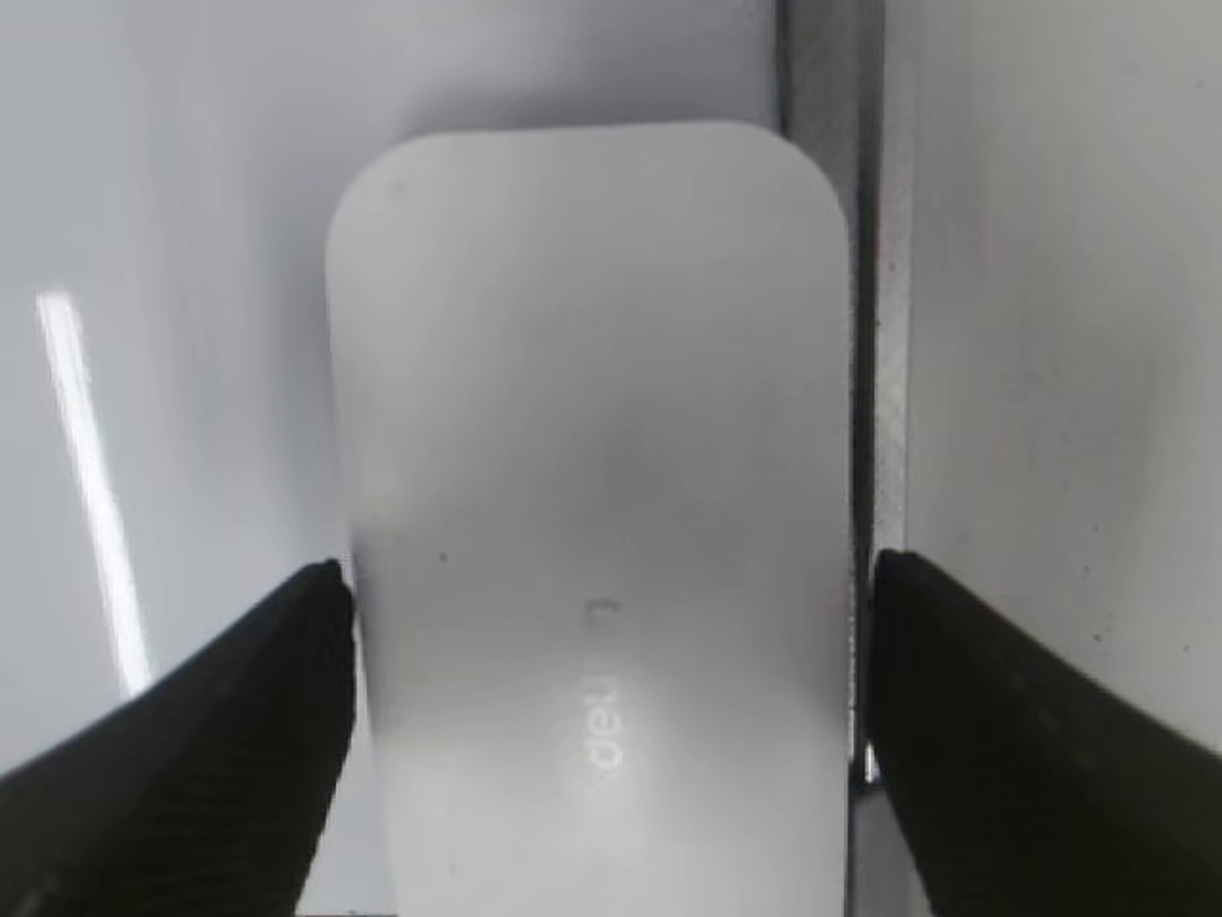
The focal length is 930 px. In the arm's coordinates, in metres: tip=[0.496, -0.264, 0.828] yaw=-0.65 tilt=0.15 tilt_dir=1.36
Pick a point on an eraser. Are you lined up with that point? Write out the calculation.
Eraser: at (594, 497)
Spot straight below the gripper: (606, 613)
Gap right in the image ≈ -0.002 m
Gap up in the image ≈ 0.016 m
Image right, in the arm's axes = (cos(yaw), sin(yaw)) = (cos(-0.65), sin(-0.65)) = (0.796, -0.605)
Image up, in the arm's axes = (-sin(yaw), cos(yaw)) = (0.605, 0.796)
Move = gap right · image right + gap up · image up = -0.002 · (0.796, -0.605) + 0.016 · (0.605, 0.796) = (0.008, 0.014) m
New position = tip + move = (0.496, -0.264) + (0.008, 0.014) = (0.504, -0.250) m
Length of the move = √(0.008² + 0.014²) = 0.016 m
Lined up (within 0.02 m)? 0.016 < 0.02, so yes
